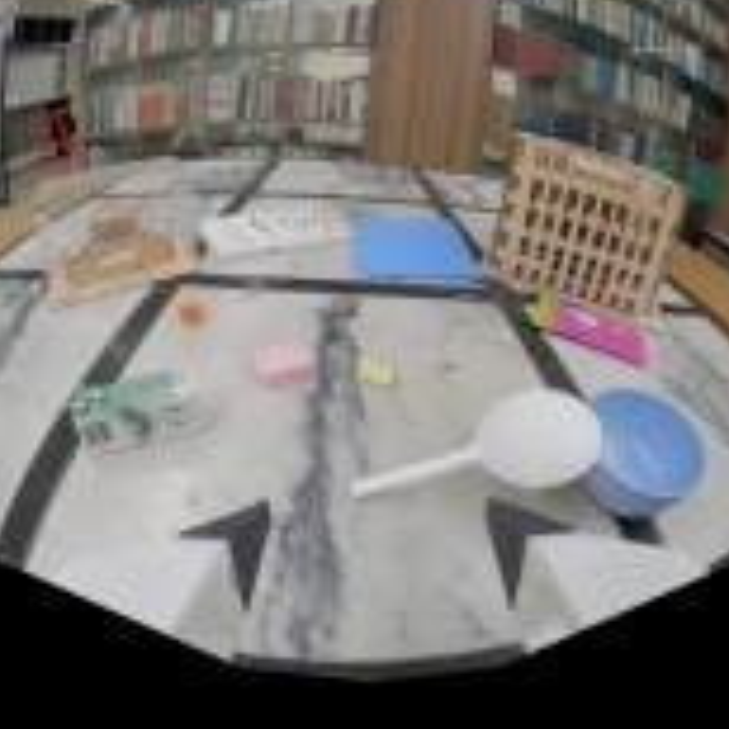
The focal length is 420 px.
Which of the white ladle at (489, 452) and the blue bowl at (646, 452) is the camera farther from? Of the pair the white ladle at (489, 452) and the blue bowl at (646, 452), the one farther out is the blue bowl.
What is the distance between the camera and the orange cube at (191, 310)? The orange cube at (191, 310) sits 0.529 meters from the camera.
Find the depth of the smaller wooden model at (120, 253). Measured from the camera, the smaller wooden model at (120, 253) is 0.618 meters away.
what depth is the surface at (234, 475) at The surface at (234, 475) appears at a camera distance of 0.351 meters.
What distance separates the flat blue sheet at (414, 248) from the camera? The camera sees the flat blue sheet at (414, 248) at a depth of 0.810 meters.
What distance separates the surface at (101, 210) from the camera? Relative to the camera, the surface at (101, 210) sits at a depth of 0.547 meters.
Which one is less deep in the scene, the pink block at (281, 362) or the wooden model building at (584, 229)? In this photo, of the pink block at (281, 362) and the wooden model building at (584, 229), the one closer to the camera is the pink block.
